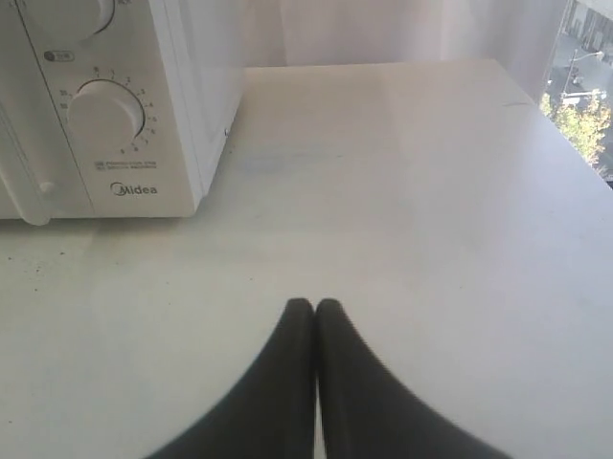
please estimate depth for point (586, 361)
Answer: Point (586, 361) lies at roughly 258 mm from the camera.
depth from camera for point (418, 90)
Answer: The distance from the camera to point (418, 90) is 594 mm.
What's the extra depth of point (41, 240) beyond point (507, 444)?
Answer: Measured from the camera, point (41, 240) sits behind point (507, 444) by 130 mm.
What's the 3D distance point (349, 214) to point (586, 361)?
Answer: In the real scene, point (349, 214) and point (586, 361) are separated by 185 mm, point to point.
